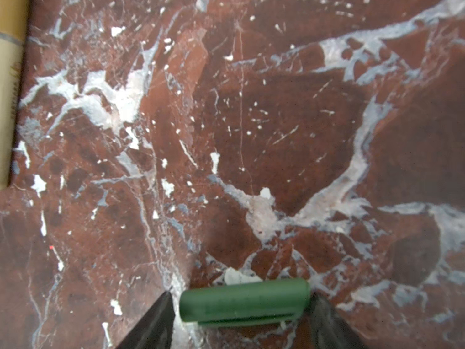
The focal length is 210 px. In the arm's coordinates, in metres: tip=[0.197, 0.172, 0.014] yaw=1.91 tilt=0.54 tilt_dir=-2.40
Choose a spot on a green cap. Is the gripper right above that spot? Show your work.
Green cap: pixel (245, 302)
Spot straight below the gripper: (235, 302)
Error right in the picture ≈ 0.005 m
Error up in the picture ≈ 0.001 m
Picture right, in the arm's axes = (cos(yaw), sin(yaw)) = (cos(1.91), sin(1.91)) = (-0.333, 0.943)
Picture up, in the arm's axes = (-sin(yaw), cos(yaw)) = (-0.943, -0.333)
Move = error right × picture right + error up × picture up = 0.005 × (-0.333, 0.943) + 0.001 × (-0.943, -0.333) = (-0.003, 0.004) m
Goal = tip + move = (0.197, 0.172) + (-0.003, 0.004) = (0.194, 0.176) m
Length of the move = √((-0.003)² + 0.004²) = 0.005 m
Lined up (within 0.02 m)? 0.005 < 0.02, so yes
